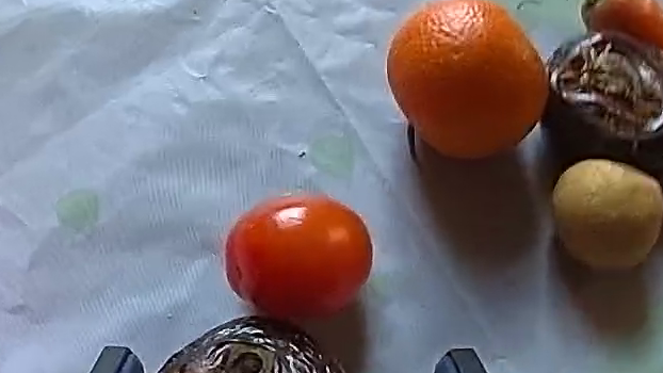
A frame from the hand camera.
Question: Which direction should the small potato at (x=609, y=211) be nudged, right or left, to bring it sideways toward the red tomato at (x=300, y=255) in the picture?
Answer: left

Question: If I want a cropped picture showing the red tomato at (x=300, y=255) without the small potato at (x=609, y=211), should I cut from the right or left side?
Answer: right

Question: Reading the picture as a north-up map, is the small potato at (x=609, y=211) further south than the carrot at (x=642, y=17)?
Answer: yes

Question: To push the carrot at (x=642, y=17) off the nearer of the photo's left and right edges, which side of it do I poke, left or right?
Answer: left

